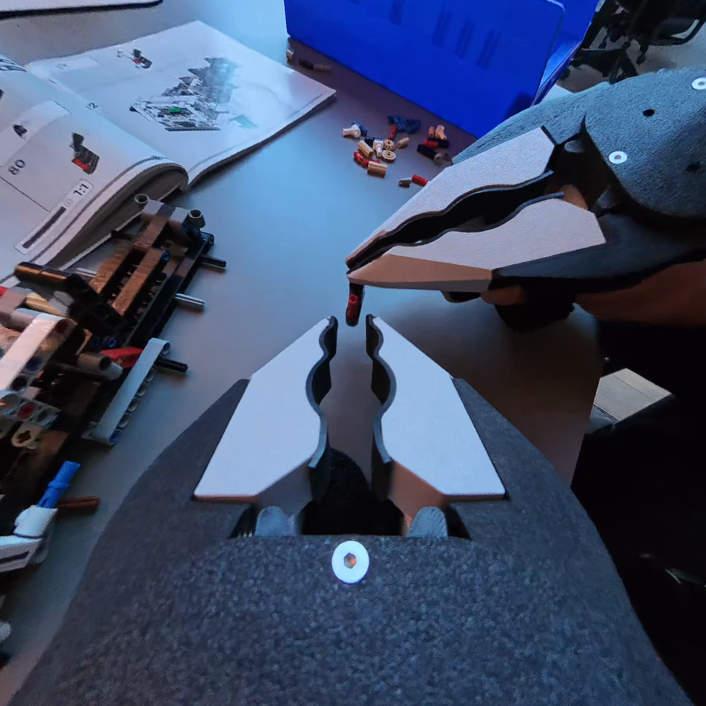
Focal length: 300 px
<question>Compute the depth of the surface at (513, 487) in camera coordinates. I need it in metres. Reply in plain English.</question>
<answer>The z-distance from the camera to the surface at (513, 487) is 0.065 m.</answer>
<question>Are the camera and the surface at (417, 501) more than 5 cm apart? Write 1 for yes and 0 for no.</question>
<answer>1</answer>
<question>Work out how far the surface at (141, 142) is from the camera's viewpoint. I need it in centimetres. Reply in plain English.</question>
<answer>The surface at (141, 142) lies at roughly 20.4 cm from the camera.</answer>
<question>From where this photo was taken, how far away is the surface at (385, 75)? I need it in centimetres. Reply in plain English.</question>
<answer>The surface at (385, 75) sits 32.0 cm from the camera.</answer>
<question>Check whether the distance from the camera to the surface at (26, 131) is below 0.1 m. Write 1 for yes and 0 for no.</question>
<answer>0</answer>
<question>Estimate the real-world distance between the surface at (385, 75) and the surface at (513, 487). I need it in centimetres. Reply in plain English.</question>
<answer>The actual distance between the surface at (385, 75) and the surface at (513, 487) is close to 41.2 cm.</answer>
